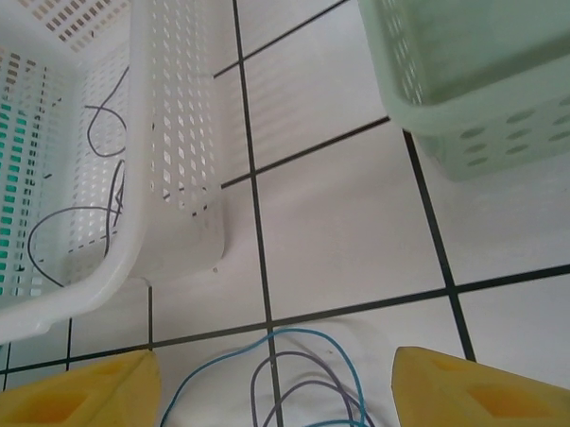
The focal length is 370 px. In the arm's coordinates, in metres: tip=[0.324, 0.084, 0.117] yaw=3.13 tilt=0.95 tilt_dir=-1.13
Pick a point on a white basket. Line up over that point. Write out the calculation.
White basket: pixel (45, 59)
Going straight down, the gripper lands at: (392, 366)
Gap right in the picture ≈ -0.309 m
Gap up in the picture ≈ 0.312 m
Picture right, in the arm's axes = (cos(yaw), sin(yaw)) = (cos(3.13), sin(3.13)) = (-1.000, 0.012)
Picture up, in the arm's axes = (-sin(yaw), cos(yaw)) = (-0.012, -1.000)
Move = gap right * picture right + gap up * picture up = -0.309 * (-1.000, 0.012) + 0.312 * (-0.012, -1.000) = (0.305, -0.316) m
Target = tip + move = (0.324, 0.084) + (0.305, -0.316) = (0.629, -0.232) m
Length of the move = sqrt(0.305^2 + (-0.316)^2) = 0.439 m
Lined up already (within 0.02 m)? 0.439 >= 0.02, so no
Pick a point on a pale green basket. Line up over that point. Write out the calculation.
Pale green basket: pixel (474, 73)
Going straight down, the gripper lands at: (392, 366)
Gap right in the picture ≈ 0.062 m
Gap up in the picture ≈ 0.139 m
Picture right, in the arm's axes = (cos(yaw), sin(yaw)) = (cos(3.13), sin(3.13)) = (-1.000, 0.012)
Picture up, in the arm's axes = (-sin(yaw), cos(yaw)) = (-0.012, -1.000)
Move = gap right * picture right + gap up * picture up = 0.062 * (-1.000, 0.012) + 0.139 * (-0.012, -1.000) = (-0.064, -0.138) m
Target = tip + move = (0.324, 0.084) + (-0.064, -0.138) = (0.260, -0.054) m
Length of the move = sqrt((-0.064)^2 + (-0.138)^2) = 0.152 m
Lined up already (within 0.02 m)? 0.152 >= 0.02, so no
